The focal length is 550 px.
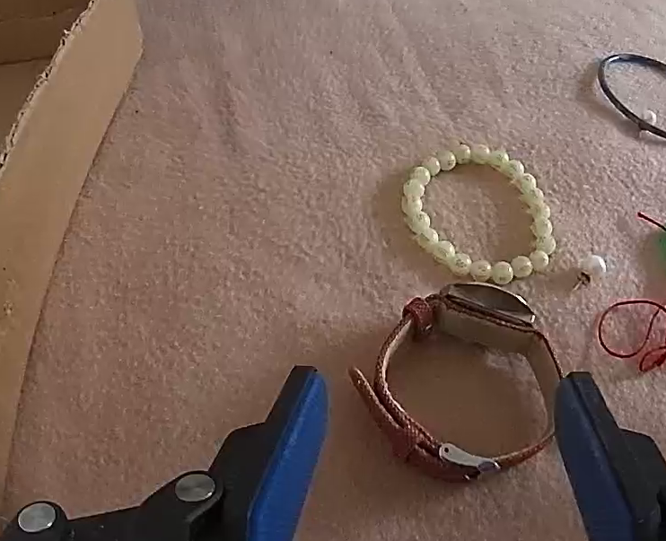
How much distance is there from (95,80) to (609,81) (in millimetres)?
244

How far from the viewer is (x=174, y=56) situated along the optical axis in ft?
0.855

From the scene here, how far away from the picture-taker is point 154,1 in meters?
0.295

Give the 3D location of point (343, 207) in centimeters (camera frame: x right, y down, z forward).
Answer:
(0.4, -2.3, 20.5)

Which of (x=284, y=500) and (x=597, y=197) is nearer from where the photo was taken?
(x=284, y=500)

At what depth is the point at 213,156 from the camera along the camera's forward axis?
0.729ft

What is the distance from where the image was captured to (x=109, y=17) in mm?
201

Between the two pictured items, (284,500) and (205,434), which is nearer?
(284,500)

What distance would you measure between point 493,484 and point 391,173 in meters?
0.123

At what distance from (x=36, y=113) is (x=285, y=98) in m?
0.117

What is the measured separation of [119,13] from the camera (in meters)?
0.214

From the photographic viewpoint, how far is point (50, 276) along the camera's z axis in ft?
0.619

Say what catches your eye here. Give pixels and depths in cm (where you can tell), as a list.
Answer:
- brown-strap watch [461, 385]: 16.8 cm
- dark bangle [656, 109]
- pink blanket [434, 35]: 26.6 cm
- cream bead bracelet [479, 219]
- loose pearl [591, 268]: 18.4 cm

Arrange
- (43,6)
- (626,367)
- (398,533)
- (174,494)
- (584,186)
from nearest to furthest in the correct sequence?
(174,494) < (398,533) < (626,367) < (584,186) < (43,6)

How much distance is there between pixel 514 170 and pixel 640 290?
69mm

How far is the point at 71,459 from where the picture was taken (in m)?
0.158

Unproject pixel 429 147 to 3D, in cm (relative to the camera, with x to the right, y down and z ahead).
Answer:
(3.9, -5.1, 22.2)

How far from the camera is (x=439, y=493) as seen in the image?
15.0 cm
